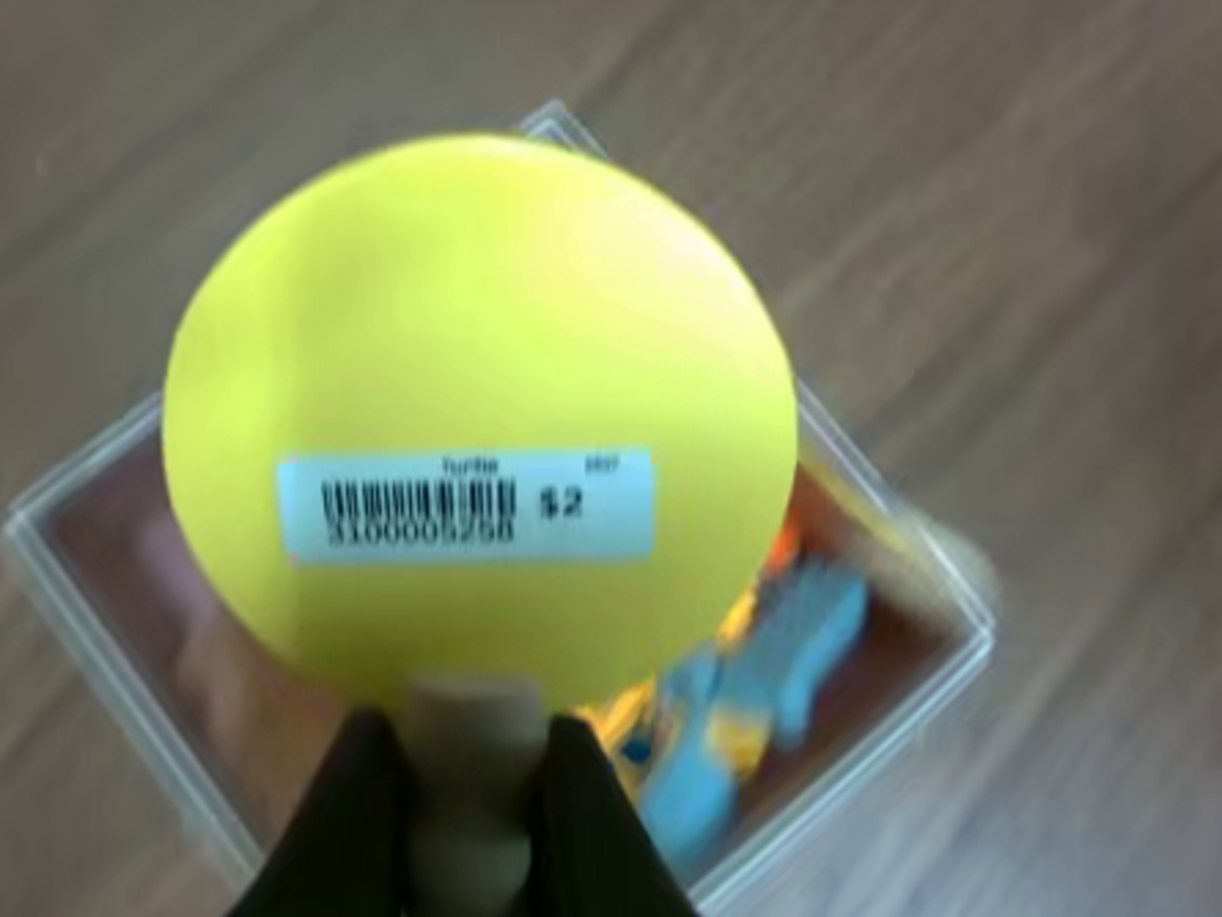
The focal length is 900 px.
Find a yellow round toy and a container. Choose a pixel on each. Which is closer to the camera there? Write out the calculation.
Yellow round toy: at (484, 404), depth ≈ 7.9 cm
Container: at (229, 720), depth ≈ 24.4 cm
Compare the depths: 7.9 < 24.4
Closer: yellow round toy
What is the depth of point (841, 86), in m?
0.36
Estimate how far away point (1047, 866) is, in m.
0.32
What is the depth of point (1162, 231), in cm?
35.0
